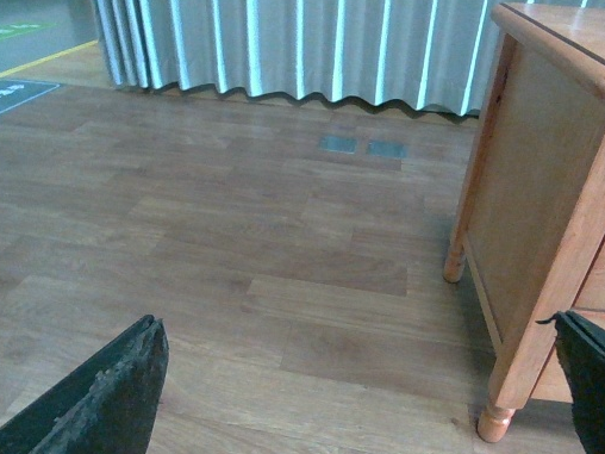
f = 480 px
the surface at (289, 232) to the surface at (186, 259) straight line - 244 mm
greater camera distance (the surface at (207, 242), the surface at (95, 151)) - the surface at (95, 151)
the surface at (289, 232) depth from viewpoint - 1108 mm
